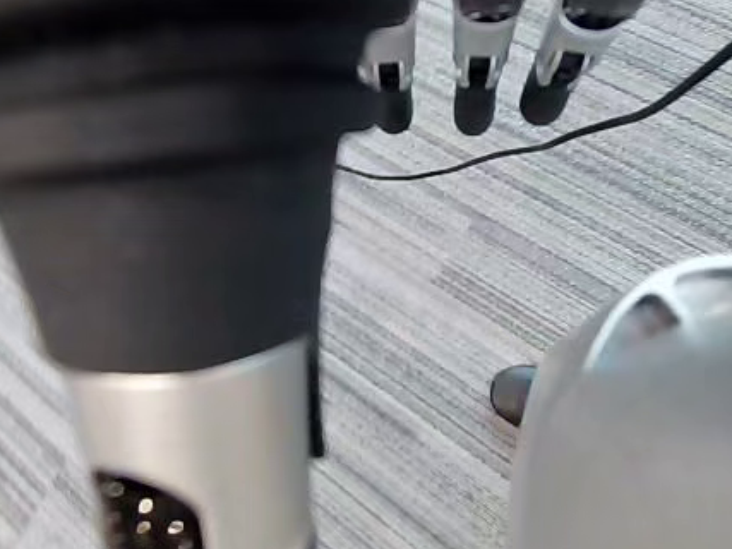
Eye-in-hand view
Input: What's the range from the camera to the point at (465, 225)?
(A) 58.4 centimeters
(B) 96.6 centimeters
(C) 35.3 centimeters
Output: (A) 58.4 centimeters
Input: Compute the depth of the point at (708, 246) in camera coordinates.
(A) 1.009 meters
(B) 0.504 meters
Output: (B) 0.504 meters
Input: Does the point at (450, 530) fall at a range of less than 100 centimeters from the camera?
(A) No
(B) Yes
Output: (B) Yes
